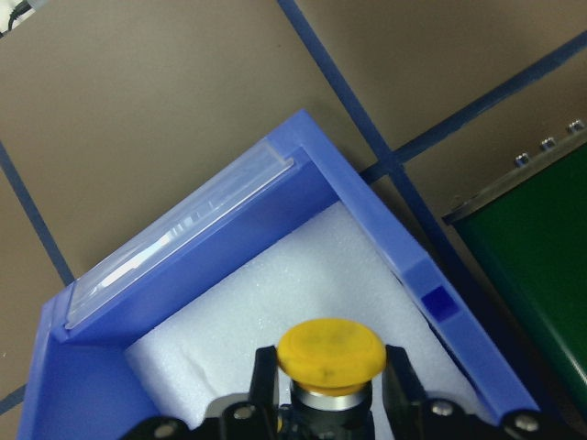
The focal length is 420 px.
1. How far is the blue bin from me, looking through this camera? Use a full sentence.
The distance between the camera and the blue bin comes out to 229 millimeters.
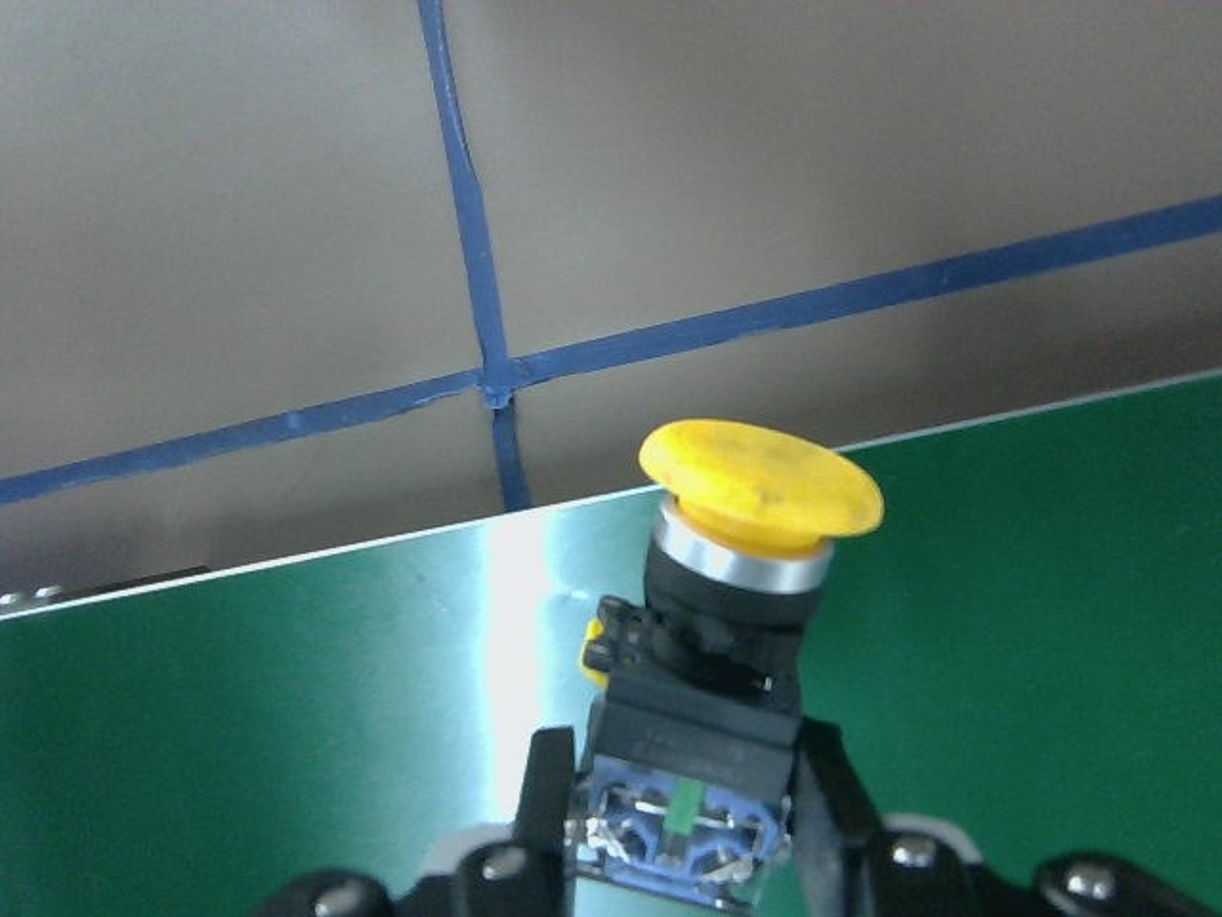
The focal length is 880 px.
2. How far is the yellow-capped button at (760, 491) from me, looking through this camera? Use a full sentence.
The distance between the camera and the yellow-capped button at (760, 491) comes out to 143 millimeters.
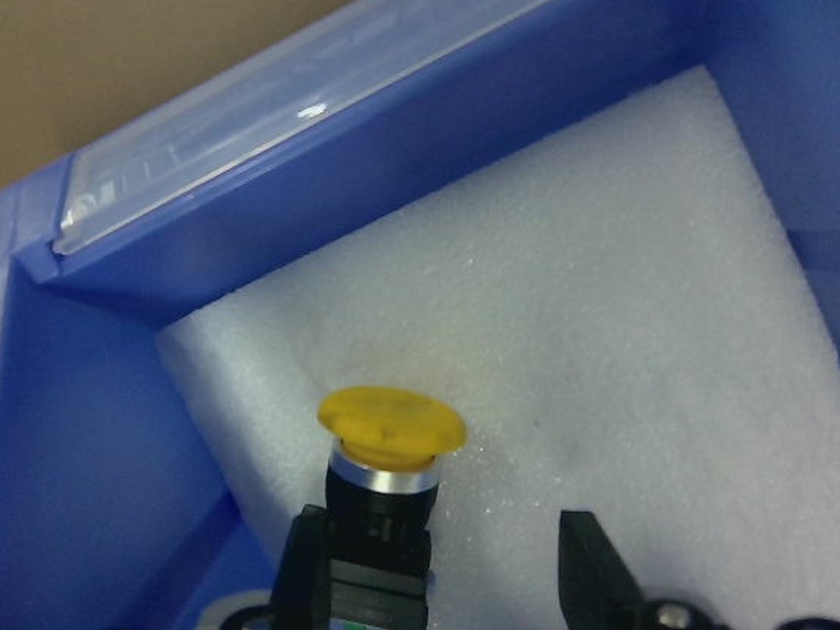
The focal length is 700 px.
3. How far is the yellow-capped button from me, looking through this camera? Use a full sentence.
The distance between the camera and the yellow-capped button comes out to 175 millimeters.
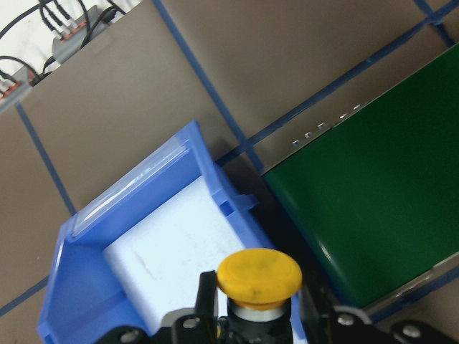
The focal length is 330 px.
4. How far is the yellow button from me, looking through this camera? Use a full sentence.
The distance between the camera and the yellow button comes out to 144 millimeters.
